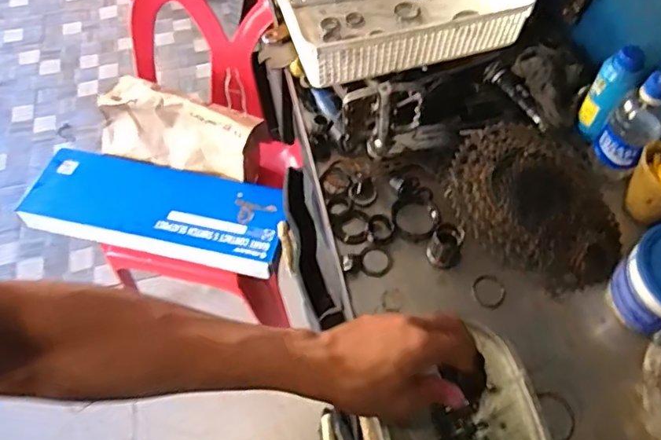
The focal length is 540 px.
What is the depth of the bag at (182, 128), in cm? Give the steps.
Opposite edges: (97, 104), (266, 140)
True size ≈ 35.3 cm
Apparent size = √((266 − 97)² + (140 − 104)²) = 173 px
Depth = focal length × true size ÷ apparent size = 540 × 35.3 ÷ 173 = 110.2 cm
